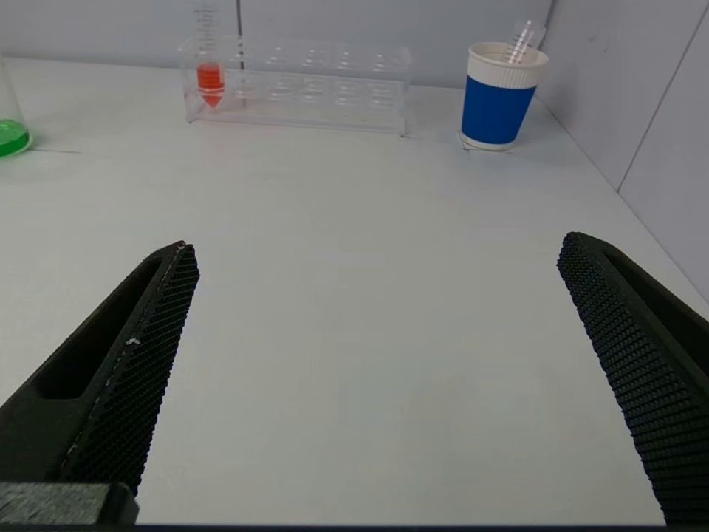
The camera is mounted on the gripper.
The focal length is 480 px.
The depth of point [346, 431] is 24 cm.
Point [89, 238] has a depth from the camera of 35 cm.
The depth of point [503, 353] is 29 cm.
